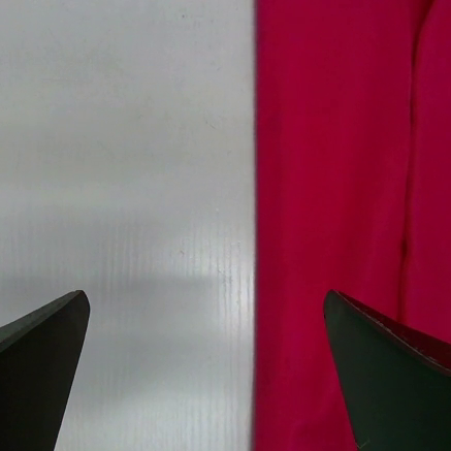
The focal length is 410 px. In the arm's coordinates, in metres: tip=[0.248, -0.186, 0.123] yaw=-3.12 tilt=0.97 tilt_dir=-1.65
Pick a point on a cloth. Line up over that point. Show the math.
Cloth: pixel (397, 108)
Going straight down, the gripper lands at: (182, 293)
Gap right in the image ≈ 0.148 m
Gap up in the image ≈ 0.125 m
Image right, in the arm's axes = (cos(yaw), sin(yaw)) = (cos(-3.12), sin(-3.12)) = (-1.000, -0.022)
Image up, in the arm's axes = (-sin(yaw), cos(yaw)) = (0.022, -1.000)
Move = gap right · image right + gap up · image up = 0.148 · (-1.000, -0.022) + 0.125 · (0.022, -1.000) = (-0.145, -0.128) m
Target = tip + move = (0.248, -0.186) + (-0.145, -0.128) = (0.103, -0.314) m
Distance to move = √((-0.145)² + (-0.128)²) = 0.193 m
Lined up already (within 0.02 m)? 0.193 ≥ 0.02, so no
